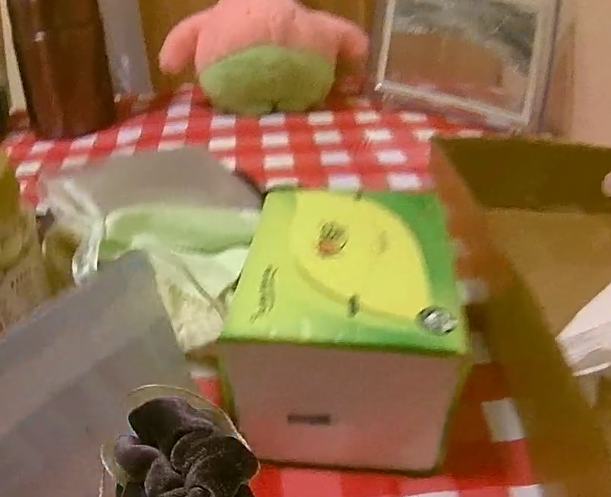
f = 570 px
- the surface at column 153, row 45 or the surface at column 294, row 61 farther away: the surface at column 153, row 45
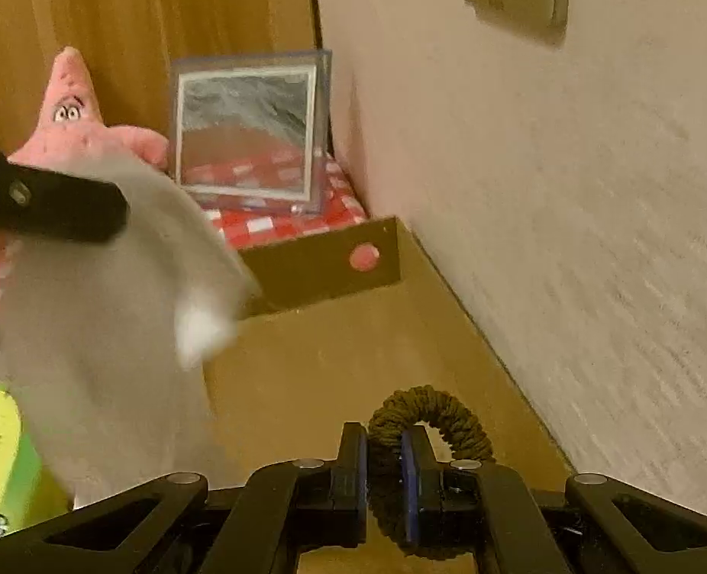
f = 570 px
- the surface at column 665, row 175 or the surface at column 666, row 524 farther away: the surface at column 665, row 175
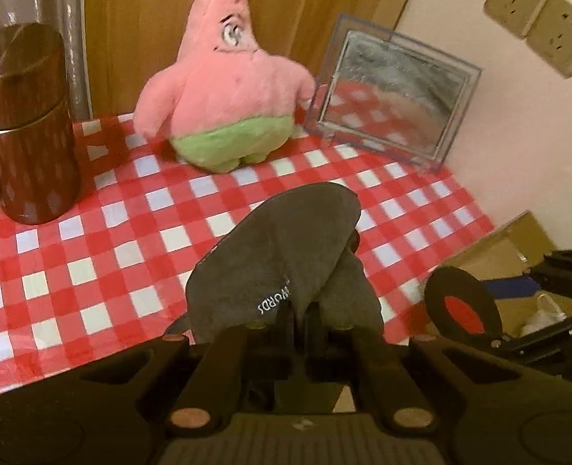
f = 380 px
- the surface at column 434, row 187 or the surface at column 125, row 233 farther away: the surface at column 434, row 187
